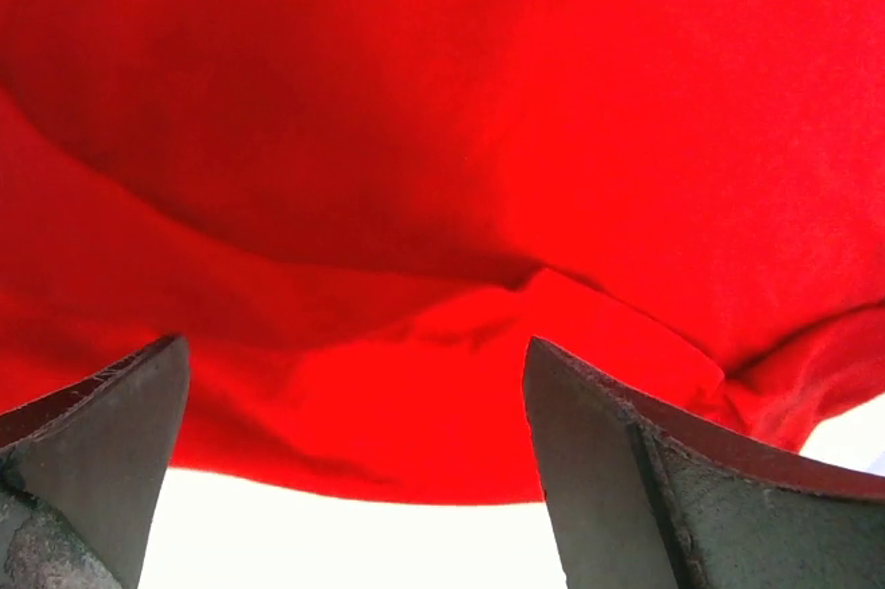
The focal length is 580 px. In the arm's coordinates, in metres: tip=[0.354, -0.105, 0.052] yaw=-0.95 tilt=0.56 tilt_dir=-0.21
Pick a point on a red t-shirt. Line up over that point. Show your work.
Red t-shirt: at (366, 163)
Going straight down, the gripper lands at: (302, 279)
Gap right in the picture ≈ 0.021 m
Gap up in the picture ≈ 0.034 m
Picture right, in the arm's axes = (cos(yaw), sin(yaw)) = (cos(-0.95), sin(-0.95)) = (0.582, -0.813)
Picture up, in the arm's axes = (-sin(yaw), cos(yaw)) = (0.813, 0.582)
Move = gap right × picture right + gap up × picture up = 0.021 × (0.582, -0.813) + 0.034 × (0.813, 0.582) = (0.040, 0.003) m
Goal = tip + move = (0.354, -0.105) + (0.040, 0.003) = (0.394, -0.102) m
Distance to move = √(0.040² + 0.003²) = 0.040 m
Lined up before the move (within 0.02 m)? 0.040 ≥ 0.02, so no
